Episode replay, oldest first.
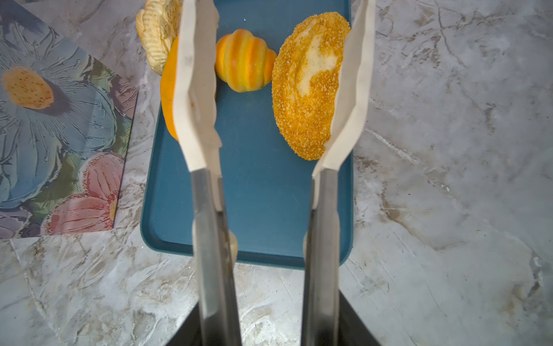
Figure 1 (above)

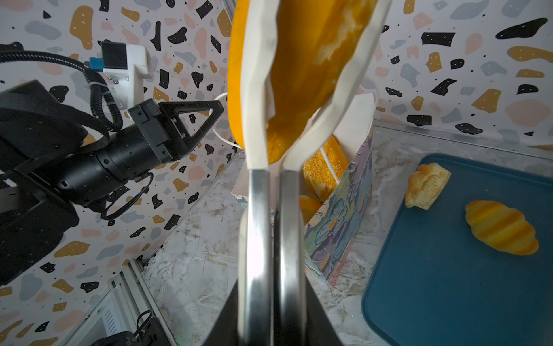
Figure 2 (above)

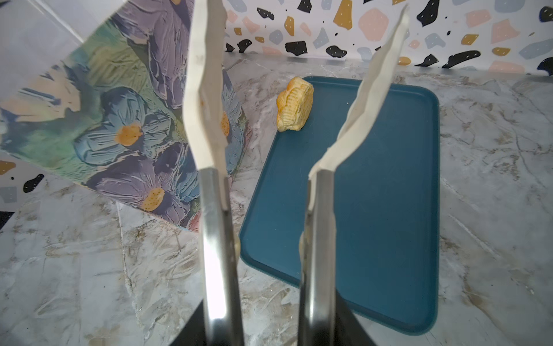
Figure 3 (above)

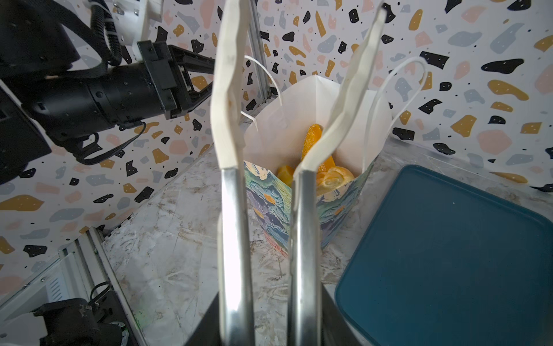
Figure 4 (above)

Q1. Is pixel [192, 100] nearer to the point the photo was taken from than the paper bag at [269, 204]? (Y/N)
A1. Y

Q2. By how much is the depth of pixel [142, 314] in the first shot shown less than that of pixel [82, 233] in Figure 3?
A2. 12.5 centimeters

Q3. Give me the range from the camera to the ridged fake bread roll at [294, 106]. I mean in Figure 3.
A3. about 31.8 centimeters

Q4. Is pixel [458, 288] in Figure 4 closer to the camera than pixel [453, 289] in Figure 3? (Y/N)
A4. N

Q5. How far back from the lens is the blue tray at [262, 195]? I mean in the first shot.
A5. about 24.3 centimeters

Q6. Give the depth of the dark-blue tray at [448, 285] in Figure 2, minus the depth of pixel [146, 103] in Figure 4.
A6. 10.7 centimeters

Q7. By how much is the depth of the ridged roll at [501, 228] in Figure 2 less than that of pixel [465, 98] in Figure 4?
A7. 12.3 centimeters

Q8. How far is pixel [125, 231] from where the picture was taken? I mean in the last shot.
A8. about 52.5 centimeters

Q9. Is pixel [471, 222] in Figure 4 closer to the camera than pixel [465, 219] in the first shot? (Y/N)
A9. N

